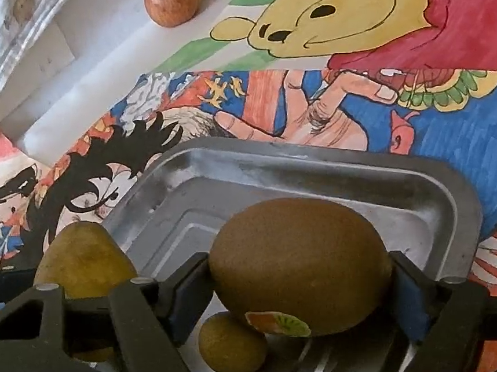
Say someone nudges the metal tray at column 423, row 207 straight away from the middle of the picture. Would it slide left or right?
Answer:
right
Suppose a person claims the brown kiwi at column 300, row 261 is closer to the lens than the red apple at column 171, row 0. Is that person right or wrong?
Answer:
right
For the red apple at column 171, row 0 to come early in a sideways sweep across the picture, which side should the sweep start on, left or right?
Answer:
left
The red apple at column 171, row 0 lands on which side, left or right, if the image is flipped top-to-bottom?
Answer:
left
